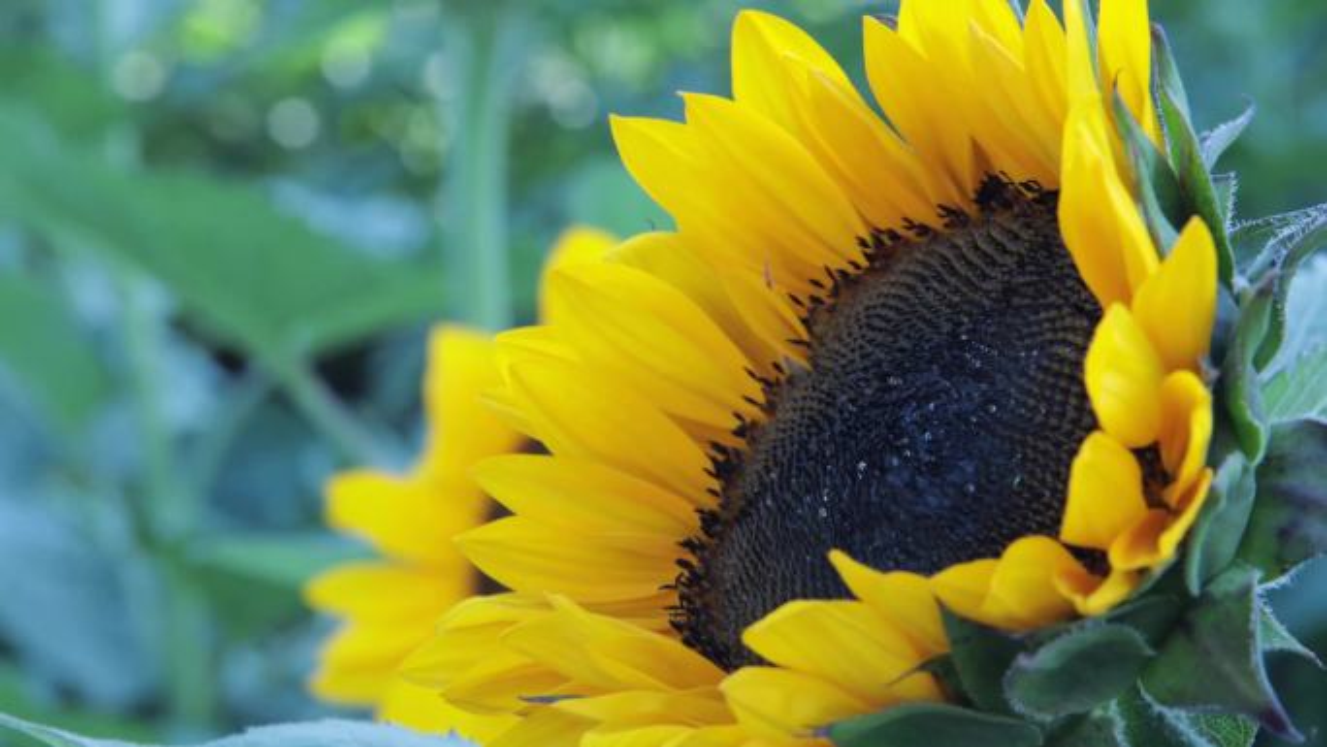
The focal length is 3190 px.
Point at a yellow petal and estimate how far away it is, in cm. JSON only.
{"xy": [584, 495], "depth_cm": 58.2}
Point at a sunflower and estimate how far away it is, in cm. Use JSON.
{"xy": [420, 530], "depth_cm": 95.4}
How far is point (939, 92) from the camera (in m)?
0.562
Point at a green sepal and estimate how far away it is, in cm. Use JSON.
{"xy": [1190, 154], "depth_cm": 51.7}
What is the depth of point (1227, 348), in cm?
50.4
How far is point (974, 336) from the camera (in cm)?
56.3
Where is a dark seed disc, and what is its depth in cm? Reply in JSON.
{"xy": [906, 423], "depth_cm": 56.1}
